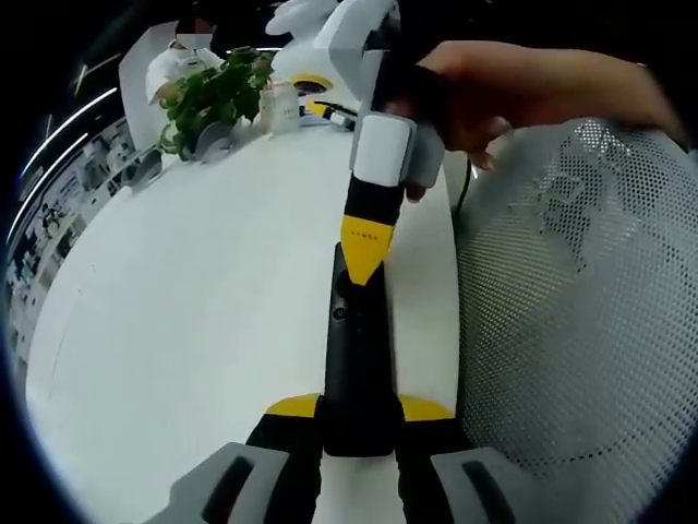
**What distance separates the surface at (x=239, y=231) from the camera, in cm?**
21.5 cm, roughly.

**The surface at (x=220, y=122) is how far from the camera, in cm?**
34.7 cm.

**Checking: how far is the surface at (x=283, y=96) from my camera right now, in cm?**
Approximately 36.4 cm.

